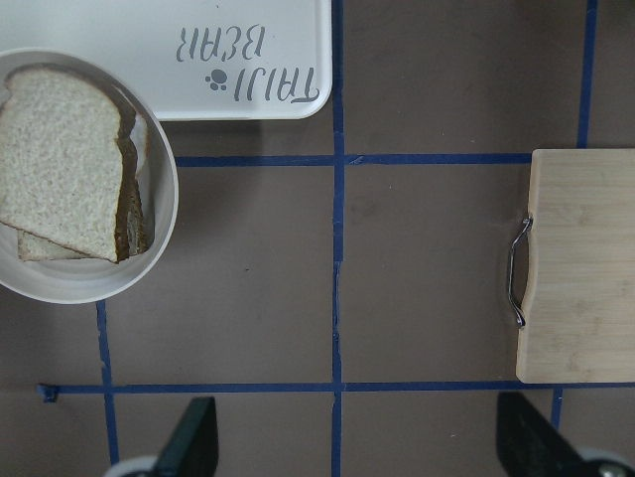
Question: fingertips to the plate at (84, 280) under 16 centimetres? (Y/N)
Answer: N.

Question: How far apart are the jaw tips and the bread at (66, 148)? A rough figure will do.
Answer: 28 centimetres.

